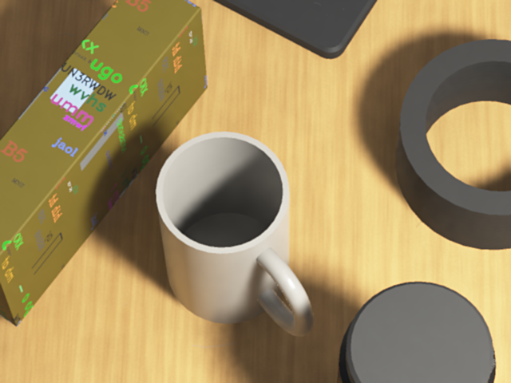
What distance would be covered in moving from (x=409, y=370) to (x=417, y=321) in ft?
0.08

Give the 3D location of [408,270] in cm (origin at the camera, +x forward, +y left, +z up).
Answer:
(104.2, -8.2, -4.2)

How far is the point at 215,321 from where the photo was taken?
3.375 ft

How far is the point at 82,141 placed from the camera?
97.3 centimetres

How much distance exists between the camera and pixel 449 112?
107.9 cm

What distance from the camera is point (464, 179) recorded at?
3.486 ft

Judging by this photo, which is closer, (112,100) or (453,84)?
(112,100)

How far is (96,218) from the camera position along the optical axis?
104.4 cm

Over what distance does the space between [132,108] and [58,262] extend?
0.10 m

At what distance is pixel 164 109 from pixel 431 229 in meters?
0.16

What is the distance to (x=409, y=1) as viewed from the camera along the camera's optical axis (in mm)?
1108

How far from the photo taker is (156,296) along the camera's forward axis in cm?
103.7

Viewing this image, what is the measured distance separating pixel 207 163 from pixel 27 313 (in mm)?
132

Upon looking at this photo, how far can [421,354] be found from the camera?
897 millimetres

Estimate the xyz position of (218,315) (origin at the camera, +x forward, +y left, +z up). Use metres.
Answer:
(1.020, 0.019, -0.065)

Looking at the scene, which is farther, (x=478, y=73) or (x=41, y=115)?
(x=478, y=73)

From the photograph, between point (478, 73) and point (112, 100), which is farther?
point (478, 73)

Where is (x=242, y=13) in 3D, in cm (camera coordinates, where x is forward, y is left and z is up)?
(110.0, 0.7, 10.1)

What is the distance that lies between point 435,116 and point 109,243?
191 mm

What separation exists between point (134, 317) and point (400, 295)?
182mm

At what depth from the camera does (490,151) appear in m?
1.07
